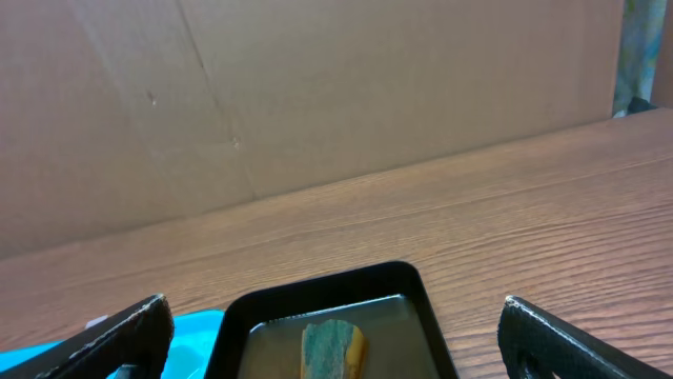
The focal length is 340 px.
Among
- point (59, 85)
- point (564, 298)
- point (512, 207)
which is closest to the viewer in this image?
point (564, 298)

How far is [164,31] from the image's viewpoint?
1.720 feet

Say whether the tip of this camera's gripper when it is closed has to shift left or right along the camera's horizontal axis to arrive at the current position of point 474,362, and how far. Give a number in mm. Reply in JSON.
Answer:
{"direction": "right", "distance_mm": 113}

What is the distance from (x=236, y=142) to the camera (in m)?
0.61

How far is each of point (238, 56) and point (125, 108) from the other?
21.7 cm

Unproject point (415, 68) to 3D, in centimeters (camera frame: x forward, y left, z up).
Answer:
(56.6, -13.7, 19.8)

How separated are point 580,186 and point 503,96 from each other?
8.56 inches

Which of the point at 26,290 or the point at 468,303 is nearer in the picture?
the point at 468,303

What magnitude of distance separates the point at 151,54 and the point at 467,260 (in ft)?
1.81

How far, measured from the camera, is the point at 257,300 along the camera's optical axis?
35.0 centimetres

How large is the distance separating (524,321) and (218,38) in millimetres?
571

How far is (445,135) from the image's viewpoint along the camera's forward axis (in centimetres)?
62.2

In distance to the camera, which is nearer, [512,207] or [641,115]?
[512,207]

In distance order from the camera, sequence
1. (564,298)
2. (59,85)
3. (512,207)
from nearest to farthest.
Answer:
(564,298), (512,207), (59,85)

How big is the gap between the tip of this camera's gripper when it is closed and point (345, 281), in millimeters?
254

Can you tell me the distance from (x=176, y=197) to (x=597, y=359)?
0.69 m

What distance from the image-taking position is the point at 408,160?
0.64m

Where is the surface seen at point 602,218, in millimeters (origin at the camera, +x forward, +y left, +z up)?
(381, -303, -34)

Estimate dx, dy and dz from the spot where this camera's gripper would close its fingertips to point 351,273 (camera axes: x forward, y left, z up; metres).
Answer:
(0.244, -0.018, -0.049)

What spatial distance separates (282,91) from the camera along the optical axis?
57.5 cm

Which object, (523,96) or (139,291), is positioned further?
(523,96)

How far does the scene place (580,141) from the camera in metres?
0.56

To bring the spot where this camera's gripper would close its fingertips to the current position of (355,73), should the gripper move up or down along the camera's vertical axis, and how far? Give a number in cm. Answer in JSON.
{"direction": "up", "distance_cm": 22.6}

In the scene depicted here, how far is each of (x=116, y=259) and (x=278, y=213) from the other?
0.958ft

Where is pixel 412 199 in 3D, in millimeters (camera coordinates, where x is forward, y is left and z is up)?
(523, -121, -17)

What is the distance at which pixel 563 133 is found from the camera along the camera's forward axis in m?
0.61

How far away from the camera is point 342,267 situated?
0.42m
